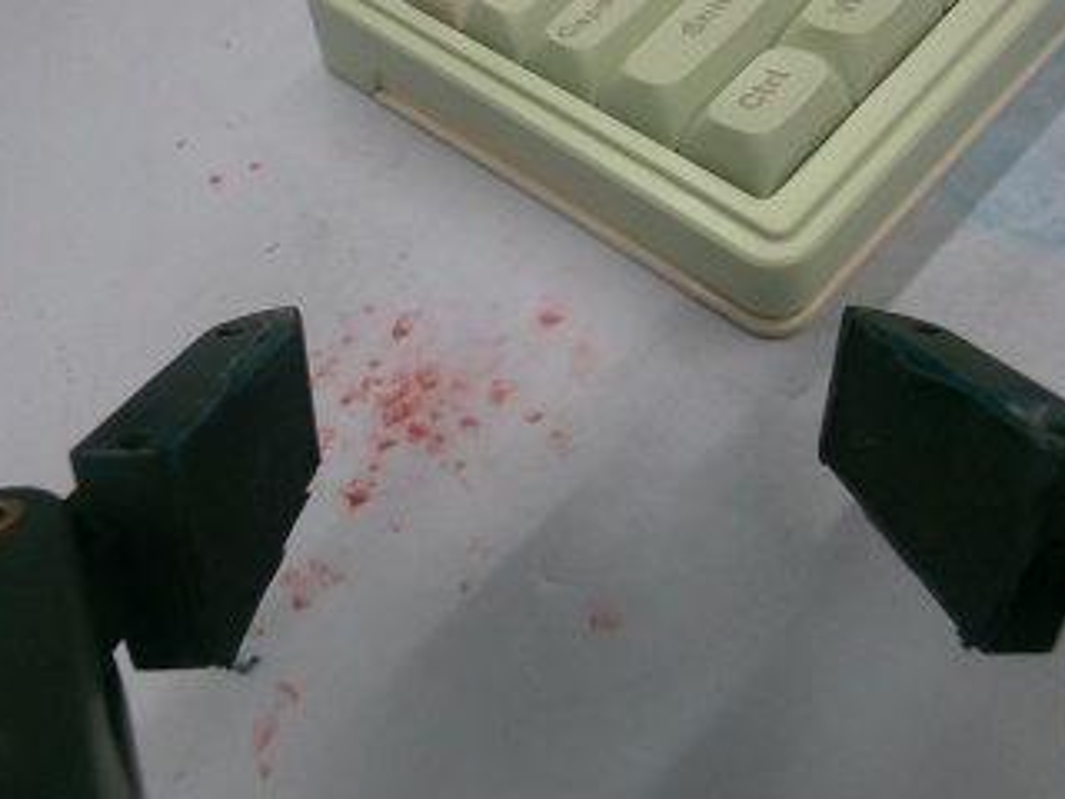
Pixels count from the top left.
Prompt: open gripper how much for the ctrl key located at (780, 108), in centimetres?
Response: approximately 2.3 centimetres

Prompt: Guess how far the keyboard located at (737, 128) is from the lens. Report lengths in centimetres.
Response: approximately 11.1 centimetres

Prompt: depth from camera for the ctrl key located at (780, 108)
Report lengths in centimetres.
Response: approximately 11.0 centimetres

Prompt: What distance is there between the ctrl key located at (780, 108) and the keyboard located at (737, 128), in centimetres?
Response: approximately 0.7 centimetres

